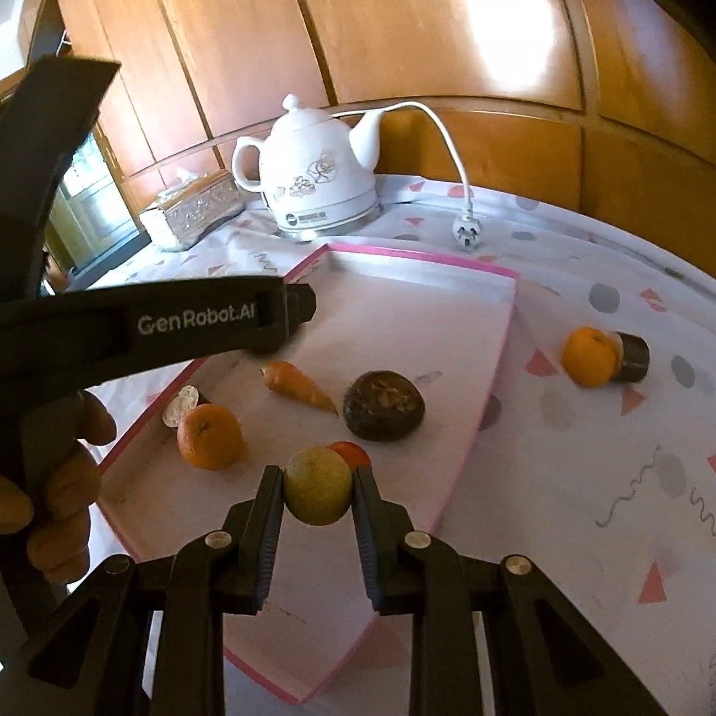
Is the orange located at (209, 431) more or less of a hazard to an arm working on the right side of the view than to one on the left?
less
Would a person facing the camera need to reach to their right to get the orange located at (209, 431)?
yes
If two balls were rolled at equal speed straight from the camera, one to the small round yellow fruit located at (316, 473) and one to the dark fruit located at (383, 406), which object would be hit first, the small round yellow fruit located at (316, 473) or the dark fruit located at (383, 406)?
the small round yellow fruit
